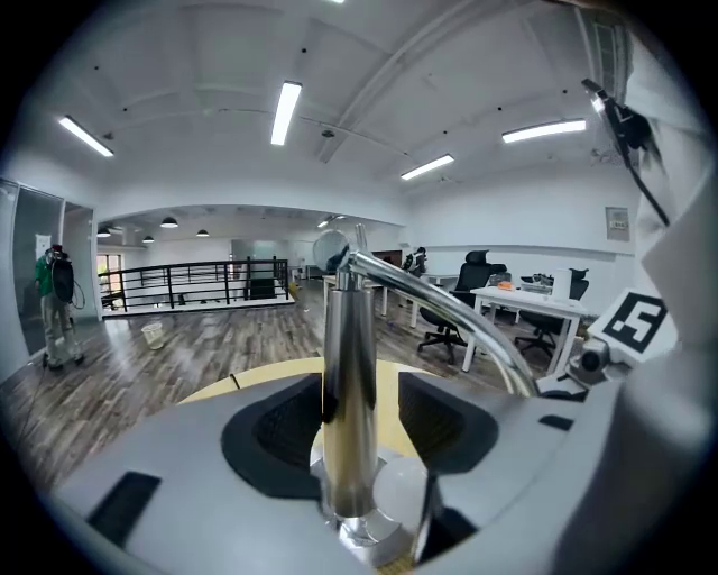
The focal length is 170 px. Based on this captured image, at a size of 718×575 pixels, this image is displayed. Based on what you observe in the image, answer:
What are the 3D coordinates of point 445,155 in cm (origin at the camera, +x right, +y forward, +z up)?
(140.8, 225.3, 224.8)

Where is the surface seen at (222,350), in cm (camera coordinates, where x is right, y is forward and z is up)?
(-158.1, 153.8, -70.6)

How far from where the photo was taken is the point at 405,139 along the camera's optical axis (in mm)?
2615

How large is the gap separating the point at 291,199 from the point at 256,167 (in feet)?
3.432

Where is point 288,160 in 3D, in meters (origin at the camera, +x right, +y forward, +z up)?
(-1.645, 3.088, 2.886)

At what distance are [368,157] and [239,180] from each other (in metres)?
2.902

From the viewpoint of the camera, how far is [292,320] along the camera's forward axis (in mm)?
2678

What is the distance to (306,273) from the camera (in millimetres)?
5689

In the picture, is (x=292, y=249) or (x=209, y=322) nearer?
(x=209, y=322)

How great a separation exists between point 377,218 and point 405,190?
126.7 cm

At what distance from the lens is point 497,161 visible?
2425mm

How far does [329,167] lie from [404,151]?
180.4 cm

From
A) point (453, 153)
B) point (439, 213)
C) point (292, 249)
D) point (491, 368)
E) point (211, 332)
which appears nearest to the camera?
point (491, 368)

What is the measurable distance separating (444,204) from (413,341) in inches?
149.45

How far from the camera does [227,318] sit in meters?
2.486

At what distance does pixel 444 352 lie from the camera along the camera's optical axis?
1.807 m

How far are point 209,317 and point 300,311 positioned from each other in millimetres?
1733

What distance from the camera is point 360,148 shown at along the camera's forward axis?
312.1 cm

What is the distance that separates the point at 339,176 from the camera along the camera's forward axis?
12.324 ft

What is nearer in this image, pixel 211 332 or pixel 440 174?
pixel 211 332

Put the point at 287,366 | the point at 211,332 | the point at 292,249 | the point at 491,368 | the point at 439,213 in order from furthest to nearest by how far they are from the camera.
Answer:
1. the point at 292,249
2. the point at 439,213
3. the point at 211,332
4. the point at 491,368
5. the point at 287,366

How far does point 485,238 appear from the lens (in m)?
3.275

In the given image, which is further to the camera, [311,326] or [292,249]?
[292,249]
